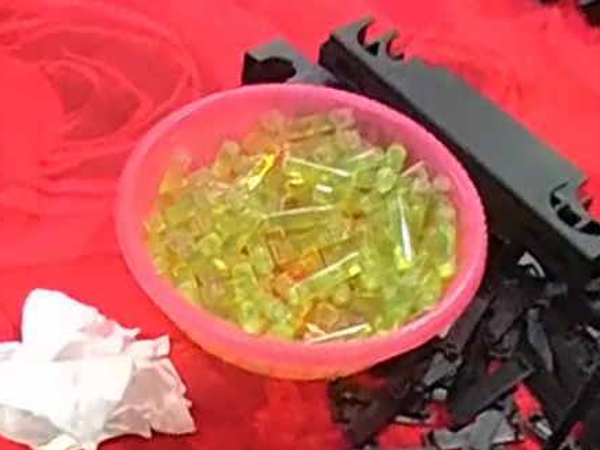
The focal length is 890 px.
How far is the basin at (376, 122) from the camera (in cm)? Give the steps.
Edge pixels: (116, 230), (486, 230)
Physical size ~ 18.4 cm
Size in the image = 486 - 116 = 370 px
Depth = focal length * physical size / size in the image = 890 * 18.4 / 370 = 44.3 cm
